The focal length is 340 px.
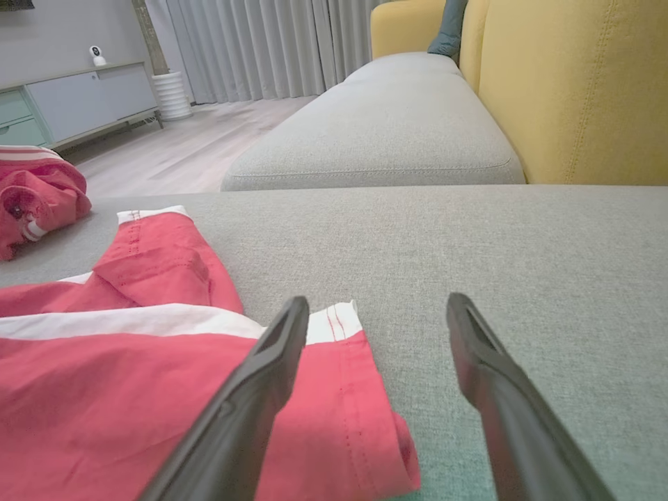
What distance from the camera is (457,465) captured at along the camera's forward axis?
130 mm

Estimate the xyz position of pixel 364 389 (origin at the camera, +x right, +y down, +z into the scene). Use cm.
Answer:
(1.2, 5.7, 13.6)

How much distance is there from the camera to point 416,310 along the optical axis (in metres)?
0.203

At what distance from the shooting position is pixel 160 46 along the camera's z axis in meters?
3.290

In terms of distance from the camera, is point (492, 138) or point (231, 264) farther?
point (492, 138)

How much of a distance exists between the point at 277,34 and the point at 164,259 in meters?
3.893

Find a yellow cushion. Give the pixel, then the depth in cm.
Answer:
(657, 83), 36.9 cm

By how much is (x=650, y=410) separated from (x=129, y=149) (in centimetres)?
299.0

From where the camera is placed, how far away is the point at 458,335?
0.289 feet

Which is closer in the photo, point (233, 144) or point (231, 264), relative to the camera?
point (231, 264)

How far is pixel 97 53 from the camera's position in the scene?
110.95 inches

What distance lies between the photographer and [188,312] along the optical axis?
193 mm

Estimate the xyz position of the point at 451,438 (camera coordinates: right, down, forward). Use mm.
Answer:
(51, 82, 138)

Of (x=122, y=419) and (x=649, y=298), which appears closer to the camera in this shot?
(x=122, y=419)

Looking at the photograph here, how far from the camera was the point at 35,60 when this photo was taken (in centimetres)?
242.4

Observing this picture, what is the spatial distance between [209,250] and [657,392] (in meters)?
0.289

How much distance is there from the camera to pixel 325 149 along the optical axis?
63.9 cm

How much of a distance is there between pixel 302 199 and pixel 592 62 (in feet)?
1.305
